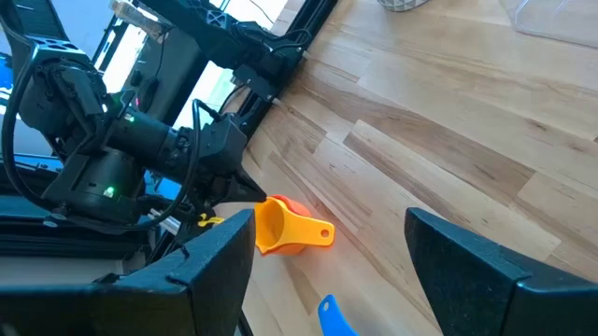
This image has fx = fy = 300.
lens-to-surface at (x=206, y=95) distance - 853 millimetres
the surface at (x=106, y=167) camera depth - 280 millimetres
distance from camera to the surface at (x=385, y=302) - 344 millimetres
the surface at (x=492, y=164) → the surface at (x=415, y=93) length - 140 millimetres
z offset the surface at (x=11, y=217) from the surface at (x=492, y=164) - 2003 millimetres
